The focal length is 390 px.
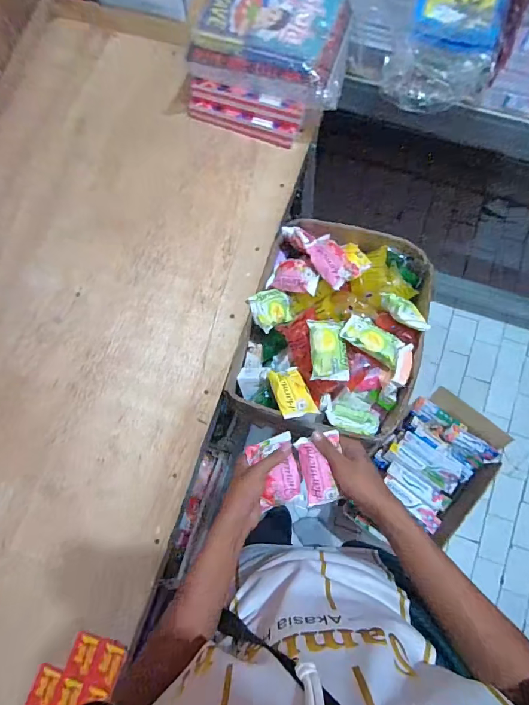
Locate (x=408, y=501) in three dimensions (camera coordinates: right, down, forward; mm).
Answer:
(383, 402, 985)

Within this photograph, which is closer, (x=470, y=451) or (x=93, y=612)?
(x=93, y=612)

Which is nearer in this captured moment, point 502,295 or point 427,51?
point 427,51

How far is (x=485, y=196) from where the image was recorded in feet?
4.98

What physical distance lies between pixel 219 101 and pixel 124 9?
35.9cm

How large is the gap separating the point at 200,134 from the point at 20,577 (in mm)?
829

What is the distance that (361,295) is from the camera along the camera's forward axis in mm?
719

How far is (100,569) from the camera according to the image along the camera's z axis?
0.57 metres

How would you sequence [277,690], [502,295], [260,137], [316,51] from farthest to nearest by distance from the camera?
[502,295] > [260,137] > [316,51] > [277,690]

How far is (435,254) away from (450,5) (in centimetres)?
101.4

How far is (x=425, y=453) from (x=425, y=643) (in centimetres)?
76.3

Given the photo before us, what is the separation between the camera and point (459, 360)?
1.40 metres

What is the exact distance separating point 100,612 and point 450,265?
1657 mm

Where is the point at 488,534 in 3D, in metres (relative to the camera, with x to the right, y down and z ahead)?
(0.754, 0.622, 1.231)

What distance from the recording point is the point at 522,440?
1.31m

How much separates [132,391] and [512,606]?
4.512ft

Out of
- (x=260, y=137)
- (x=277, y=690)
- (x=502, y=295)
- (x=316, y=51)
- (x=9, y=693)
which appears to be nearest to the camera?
(x=277, y=690)

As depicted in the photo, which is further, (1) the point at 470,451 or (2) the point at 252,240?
(1) the point at 470,451

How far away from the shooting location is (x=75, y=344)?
2.221ft

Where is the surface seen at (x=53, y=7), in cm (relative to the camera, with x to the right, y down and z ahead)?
(-44.1, -71.3, 90.6)

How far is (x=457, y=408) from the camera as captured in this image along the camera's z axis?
1.12m

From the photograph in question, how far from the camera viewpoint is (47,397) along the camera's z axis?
64.5 centimetres

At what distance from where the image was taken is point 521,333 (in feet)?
4.61
